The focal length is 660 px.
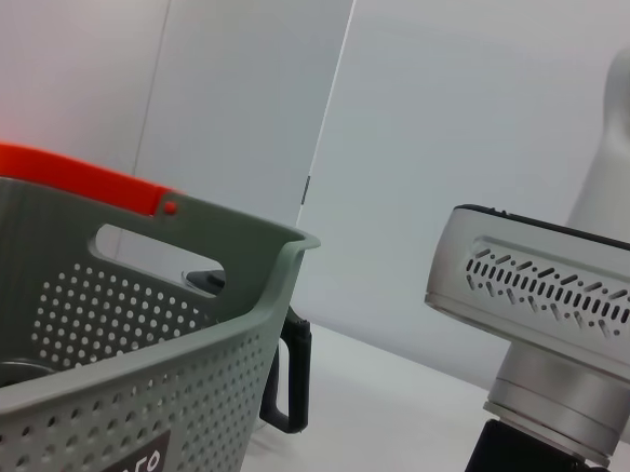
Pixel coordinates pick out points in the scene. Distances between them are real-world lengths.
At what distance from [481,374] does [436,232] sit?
0.675ft

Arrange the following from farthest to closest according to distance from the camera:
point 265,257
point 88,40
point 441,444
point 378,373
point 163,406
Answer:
point 378,373
point 441,444
point 88,40
point 265,257
point 163,406

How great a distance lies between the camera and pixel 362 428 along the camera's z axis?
2.115ft

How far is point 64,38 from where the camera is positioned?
1.647 feet

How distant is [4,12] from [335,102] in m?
0.571

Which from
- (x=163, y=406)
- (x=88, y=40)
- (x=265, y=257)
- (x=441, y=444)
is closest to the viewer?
(x=163, y=406)

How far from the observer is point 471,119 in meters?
0.900

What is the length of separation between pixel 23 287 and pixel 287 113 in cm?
48.2

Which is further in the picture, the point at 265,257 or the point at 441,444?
the point at 441,444

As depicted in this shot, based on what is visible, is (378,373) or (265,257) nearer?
(265,257)

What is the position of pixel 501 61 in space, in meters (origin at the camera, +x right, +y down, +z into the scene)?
(0.246, -0.231, 0.881)

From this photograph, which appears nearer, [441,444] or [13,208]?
[13,208]

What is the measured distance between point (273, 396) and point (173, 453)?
271mm

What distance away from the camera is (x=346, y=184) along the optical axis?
3.180 ft

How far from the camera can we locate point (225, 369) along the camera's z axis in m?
0.320

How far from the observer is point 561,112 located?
860 mm

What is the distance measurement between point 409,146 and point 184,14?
0.406m

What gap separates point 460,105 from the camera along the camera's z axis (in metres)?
0.904

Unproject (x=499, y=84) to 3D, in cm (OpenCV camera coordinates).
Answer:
(24.4, -20.0, 88.4)

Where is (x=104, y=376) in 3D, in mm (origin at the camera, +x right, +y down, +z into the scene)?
(-68, 45, 212)

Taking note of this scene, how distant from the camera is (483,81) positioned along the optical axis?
0.891 m

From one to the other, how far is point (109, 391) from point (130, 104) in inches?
16.24

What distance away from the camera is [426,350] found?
944 mm
